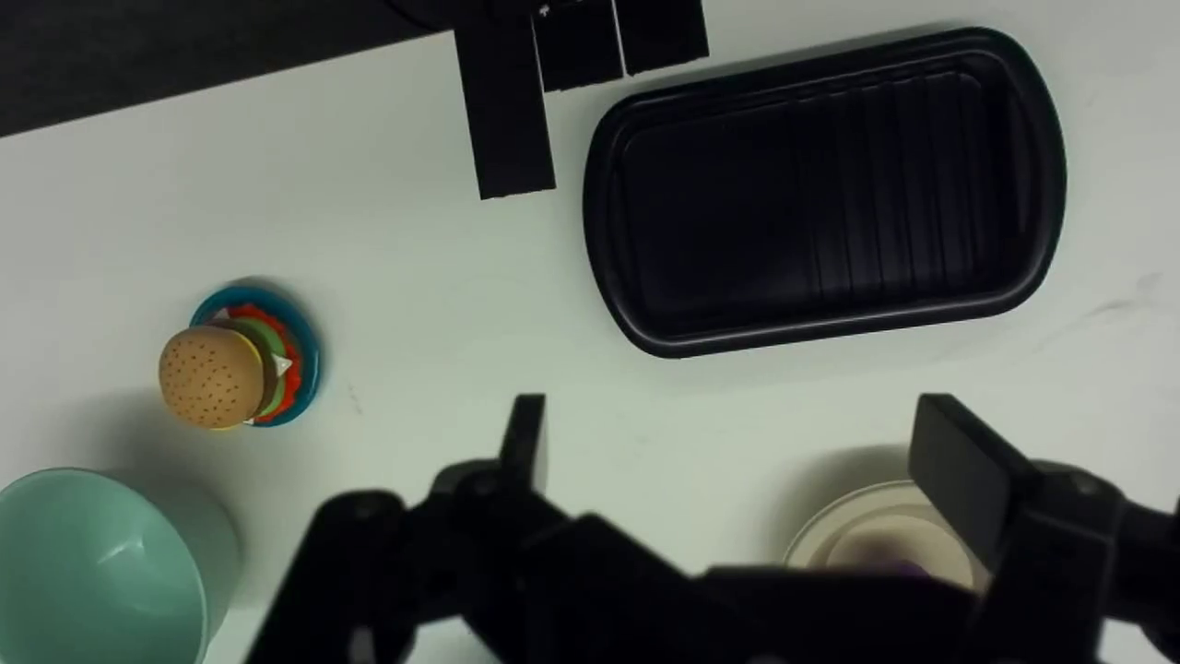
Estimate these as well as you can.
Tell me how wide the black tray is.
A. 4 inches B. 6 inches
B.
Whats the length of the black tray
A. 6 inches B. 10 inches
B.
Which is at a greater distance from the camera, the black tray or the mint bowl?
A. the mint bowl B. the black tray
A.
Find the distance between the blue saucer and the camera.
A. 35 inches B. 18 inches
B.
